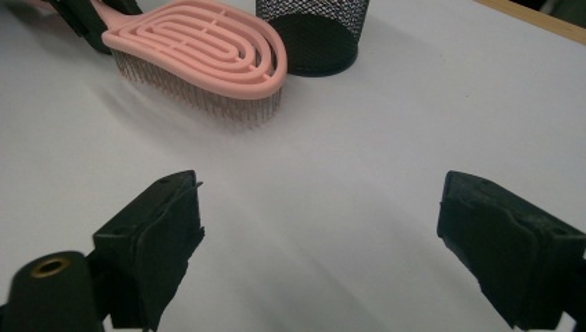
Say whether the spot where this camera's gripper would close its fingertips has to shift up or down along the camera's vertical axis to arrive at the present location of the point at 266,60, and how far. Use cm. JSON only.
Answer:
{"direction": "up", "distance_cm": 7.0}

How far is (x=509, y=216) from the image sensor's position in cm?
6.9

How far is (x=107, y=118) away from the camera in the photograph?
7.21 inches

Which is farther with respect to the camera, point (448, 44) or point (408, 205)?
point (448, 44)

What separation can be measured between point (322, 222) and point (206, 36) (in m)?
0.132

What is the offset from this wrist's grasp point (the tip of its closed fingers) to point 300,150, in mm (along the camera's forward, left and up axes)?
(66, 4, 16)

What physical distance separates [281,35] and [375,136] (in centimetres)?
10.7

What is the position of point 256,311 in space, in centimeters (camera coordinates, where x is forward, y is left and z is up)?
(12.5, 1.5, -6.1)

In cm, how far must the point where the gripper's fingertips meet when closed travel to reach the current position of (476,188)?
5.1

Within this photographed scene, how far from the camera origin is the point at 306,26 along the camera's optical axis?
0.765 feet

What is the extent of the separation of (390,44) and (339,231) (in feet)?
0.603

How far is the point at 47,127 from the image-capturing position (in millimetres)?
175

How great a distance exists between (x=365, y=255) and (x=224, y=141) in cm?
10.1

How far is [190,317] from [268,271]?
1.44 inches

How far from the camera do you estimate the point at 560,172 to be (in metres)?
0.185

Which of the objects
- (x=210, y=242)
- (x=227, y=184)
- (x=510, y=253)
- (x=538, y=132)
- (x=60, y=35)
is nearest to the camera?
(x=510, y=253)

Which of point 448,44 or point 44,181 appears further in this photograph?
point 448,44

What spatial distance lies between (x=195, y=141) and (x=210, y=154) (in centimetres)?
1.3

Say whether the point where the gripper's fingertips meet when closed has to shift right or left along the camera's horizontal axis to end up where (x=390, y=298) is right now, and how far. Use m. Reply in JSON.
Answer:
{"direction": "right", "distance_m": 0.035}

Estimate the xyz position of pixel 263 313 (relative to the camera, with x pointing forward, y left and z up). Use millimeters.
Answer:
(125, 12, -61)

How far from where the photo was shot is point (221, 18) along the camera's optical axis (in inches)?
7.69

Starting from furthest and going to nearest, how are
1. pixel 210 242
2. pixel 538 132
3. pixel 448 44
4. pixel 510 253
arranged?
1. pixel 448 44
2. pixel 538 132
3. pixel 210 242
4. pixel 510 253

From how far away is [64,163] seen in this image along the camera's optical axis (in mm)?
161

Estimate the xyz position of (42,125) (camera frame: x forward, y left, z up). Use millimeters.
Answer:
(176, 148, 24)

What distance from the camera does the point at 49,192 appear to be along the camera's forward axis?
15.0 cm

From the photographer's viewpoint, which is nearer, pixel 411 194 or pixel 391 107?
pixel 411 194

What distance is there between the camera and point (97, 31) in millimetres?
200
